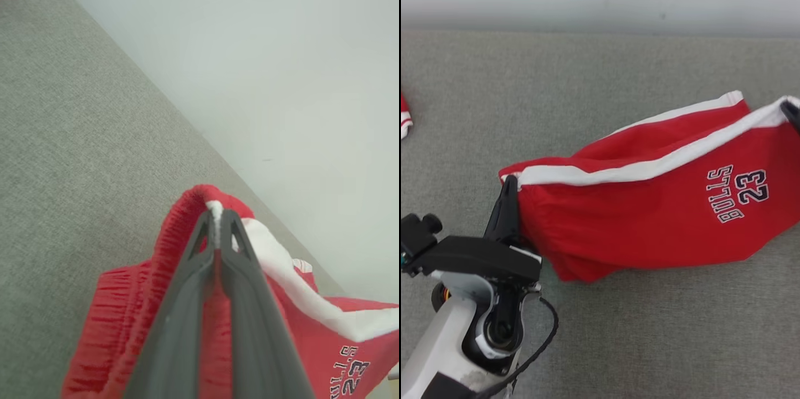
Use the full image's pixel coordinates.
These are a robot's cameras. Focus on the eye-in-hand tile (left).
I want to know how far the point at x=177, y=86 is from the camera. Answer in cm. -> 46.8 centimetres.
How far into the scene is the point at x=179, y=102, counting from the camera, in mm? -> 485 millimetres.
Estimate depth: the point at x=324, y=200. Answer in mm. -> 563 millimetres.
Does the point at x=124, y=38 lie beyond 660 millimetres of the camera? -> No.
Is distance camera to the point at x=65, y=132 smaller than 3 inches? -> No.
